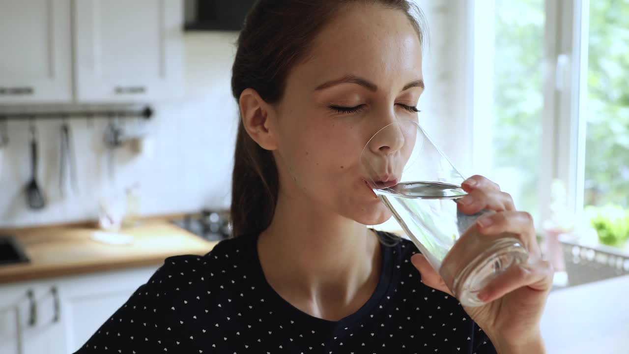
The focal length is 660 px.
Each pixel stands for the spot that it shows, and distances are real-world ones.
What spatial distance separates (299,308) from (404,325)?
0.18 metres

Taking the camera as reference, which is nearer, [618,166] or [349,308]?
[349,308]

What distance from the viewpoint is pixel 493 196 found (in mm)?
736

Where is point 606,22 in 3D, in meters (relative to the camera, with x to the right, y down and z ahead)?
(1.14, -0.60, 2.58)

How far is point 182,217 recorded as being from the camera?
318 centimetres

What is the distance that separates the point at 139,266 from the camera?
2.38 meters

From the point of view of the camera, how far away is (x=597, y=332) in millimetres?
877

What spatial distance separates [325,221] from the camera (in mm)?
1129

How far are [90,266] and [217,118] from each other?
45.5 inches

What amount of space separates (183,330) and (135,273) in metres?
1.38

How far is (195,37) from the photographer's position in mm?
3133

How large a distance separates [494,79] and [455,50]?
1.04 feet

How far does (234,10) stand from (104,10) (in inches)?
22.9

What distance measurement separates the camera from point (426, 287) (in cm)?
114

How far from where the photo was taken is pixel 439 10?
11.8 feet

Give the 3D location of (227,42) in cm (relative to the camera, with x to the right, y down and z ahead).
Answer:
(-42, -65, 321)

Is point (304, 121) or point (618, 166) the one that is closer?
point (304, 121)

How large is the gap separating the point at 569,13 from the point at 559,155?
0.59 m

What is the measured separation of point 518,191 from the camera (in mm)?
3117

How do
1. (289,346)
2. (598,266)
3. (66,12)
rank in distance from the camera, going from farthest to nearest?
(66,12) → (598,266) → (289,346)

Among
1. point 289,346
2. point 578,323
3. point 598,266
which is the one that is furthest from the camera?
point 598,266

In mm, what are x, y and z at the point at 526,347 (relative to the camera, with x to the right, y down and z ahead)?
(290, 234, 902)
